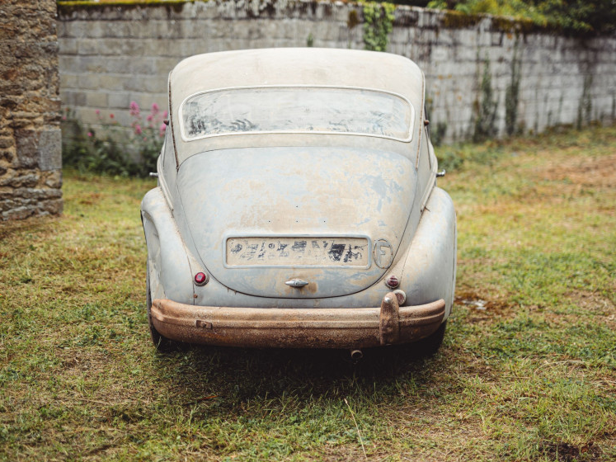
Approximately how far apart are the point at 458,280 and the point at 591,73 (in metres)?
11.6

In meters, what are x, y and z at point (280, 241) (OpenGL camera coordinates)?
(-0.14, -0.05, -3.41)

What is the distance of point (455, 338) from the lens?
445 centimetres

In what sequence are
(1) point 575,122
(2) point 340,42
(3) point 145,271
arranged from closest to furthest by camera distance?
(3) point 145,271 < (2) point 340,42 < (1) point 575,122

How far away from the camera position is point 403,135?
4.13m

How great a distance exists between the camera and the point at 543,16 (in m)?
14.0

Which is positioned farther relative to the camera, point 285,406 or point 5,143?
point 5,143

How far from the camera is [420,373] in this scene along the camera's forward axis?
391cm

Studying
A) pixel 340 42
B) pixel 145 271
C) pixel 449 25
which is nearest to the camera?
pixel 145 271

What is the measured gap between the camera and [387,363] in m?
4.01

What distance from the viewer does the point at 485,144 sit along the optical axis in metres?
12.5

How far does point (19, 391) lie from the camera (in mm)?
3445

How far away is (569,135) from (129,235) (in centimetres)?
1093

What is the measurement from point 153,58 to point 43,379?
22.6ft

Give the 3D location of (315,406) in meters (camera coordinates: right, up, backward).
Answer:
(0.04, -0.91, -3.43)

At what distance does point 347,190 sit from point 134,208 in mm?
4806

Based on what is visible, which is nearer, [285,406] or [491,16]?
[285,406]

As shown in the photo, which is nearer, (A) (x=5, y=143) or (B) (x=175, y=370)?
(B) (x=175, y=370)

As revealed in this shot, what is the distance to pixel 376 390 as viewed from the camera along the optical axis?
12.0ft

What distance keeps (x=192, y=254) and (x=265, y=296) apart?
479 mm

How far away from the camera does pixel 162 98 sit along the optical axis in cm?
959

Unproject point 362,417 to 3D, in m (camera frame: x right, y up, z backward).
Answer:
(0.28, -0.95, -3.35)

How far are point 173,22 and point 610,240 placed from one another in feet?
21.2
